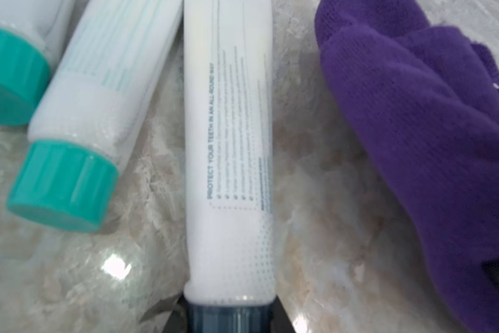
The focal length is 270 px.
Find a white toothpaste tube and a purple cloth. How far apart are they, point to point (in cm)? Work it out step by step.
White toothpaste tube: at (230, 291), depth ≈ 7.8 cm
Purple cloth: at (479, 179), depth ≈ 7.2 cm
Offset across the image ≈ 7.5 cm
Depth offset = 7.8 − 7.2 = 0.6 cm
Total distance = √(offset across the image² + depth offset²) = √(7.5² + 0.6²) = 7.5 cm
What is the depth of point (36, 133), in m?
0.082
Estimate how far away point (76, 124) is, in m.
0.084
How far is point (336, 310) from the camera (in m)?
0.108
